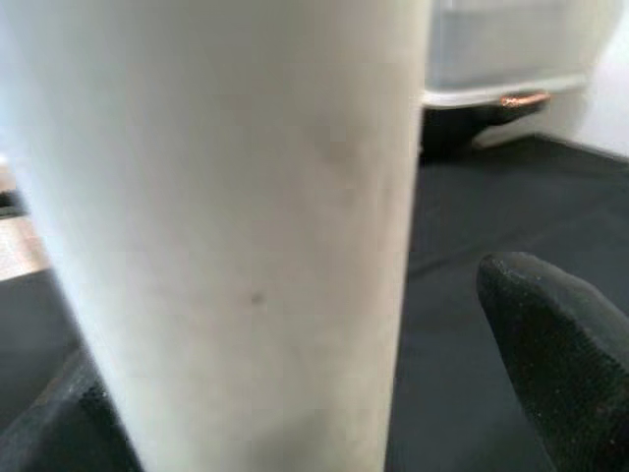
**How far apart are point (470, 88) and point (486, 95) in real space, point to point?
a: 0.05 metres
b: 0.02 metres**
b: 0.02 metres

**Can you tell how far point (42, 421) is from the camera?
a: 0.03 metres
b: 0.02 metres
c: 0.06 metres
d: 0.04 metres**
c: 0.06 metres

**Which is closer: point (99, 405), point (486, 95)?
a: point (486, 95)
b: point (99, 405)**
b: point (99, 405)

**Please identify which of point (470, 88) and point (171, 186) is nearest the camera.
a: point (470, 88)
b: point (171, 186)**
b: point (171, 186)

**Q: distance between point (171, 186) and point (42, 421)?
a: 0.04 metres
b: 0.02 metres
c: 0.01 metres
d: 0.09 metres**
a: 0.04 metres

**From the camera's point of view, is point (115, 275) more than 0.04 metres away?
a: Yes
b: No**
a: Yes

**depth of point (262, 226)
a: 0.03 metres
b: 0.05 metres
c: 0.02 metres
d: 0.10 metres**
b: 0.05 metres

